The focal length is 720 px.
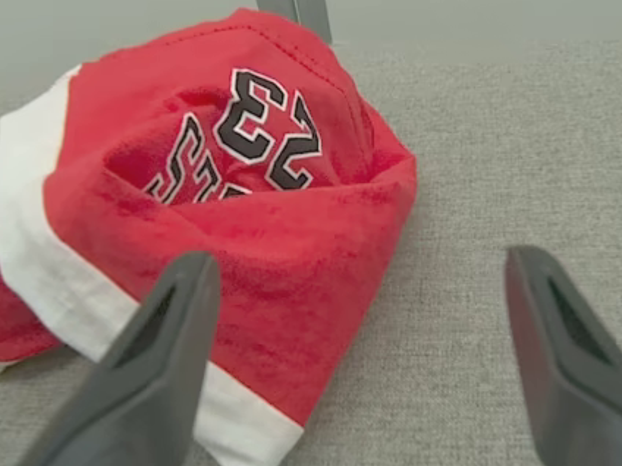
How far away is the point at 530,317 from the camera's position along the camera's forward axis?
9.2 centimetres

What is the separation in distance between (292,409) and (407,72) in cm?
23.7

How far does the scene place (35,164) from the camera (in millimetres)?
196

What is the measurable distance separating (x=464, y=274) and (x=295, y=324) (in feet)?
0.255

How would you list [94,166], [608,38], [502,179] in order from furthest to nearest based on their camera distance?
1. [608,38]
2. [502,179]
3. [94,166]

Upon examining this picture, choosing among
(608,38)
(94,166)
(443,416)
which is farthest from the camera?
(608,38)

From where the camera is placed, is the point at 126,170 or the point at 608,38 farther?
the point at 608,38

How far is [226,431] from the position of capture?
0.184 metres

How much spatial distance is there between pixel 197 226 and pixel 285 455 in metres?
0.070

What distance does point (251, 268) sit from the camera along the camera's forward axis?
17.9cm

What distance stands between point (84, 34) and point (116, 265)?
2.330 ft

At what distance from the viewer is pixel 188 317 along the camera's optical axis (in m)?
0.095

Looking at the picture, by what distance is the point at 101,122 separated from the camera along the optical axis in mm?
200

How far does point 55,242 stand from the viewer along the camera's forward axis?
0.176 m

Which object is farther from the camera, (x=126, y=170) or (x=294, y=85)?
(x=294, y=85)

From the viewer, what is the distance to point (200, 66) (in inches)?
8.15

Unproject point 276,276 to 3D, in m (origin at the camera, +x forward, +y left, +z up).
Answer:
(0.182, 0.008, -0.011)

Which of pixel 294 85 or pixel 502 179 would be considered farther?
pixel 502 179

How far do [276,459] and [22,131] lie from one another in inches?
4.67

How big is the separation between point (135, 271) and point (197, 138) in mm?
39

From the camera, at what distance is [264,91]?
20.7 cm

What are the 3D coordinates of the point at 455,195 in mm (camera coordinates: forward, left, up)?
(277, -56, 14)

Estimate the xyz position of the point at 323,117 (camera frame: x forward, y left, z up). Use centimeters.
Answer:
(22.2, -0.4, 3.5)
